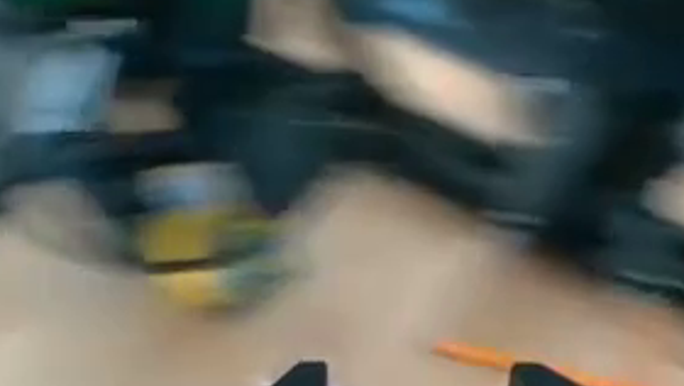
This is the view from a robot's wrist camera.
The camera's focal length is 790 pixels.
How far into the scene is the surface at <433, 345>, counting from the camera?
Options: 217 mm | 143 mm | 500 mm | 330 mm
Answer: 500 mm
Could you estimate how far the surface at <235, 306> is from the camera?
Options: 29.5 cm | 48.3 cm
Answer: 48.3 cm
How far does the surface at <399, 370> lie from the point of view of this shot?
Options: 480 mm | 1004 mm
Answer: 480 mm
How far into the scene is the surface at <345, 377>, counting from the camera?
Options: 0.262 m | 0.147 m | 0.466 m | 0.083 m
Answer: 0.466 m
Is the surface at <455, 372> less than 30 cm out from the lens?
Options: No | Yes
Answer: No
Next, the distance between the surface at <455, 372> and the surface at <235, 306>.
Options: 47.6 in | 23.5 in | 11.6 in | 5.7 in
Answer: 5.7 in
